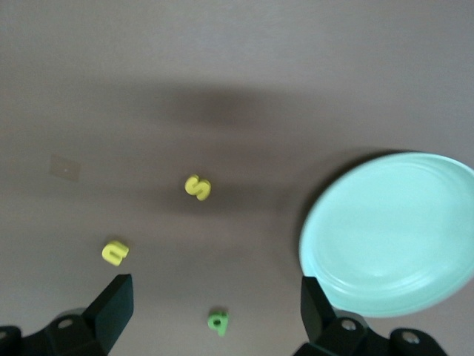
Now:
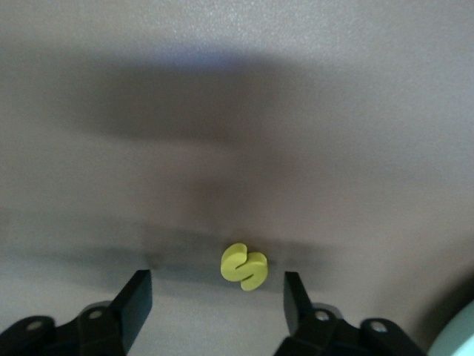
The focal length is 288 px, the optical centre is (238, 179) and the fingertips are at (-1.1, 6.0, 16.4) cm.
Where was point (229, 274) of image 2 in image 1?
[189, 190]
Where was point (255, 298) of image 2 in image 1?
[205, 207]
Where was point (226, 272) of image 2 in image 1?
[188, 189]
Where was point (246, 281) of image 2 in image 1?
[199, 194]
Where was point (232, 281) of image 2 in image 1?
[192, 194]
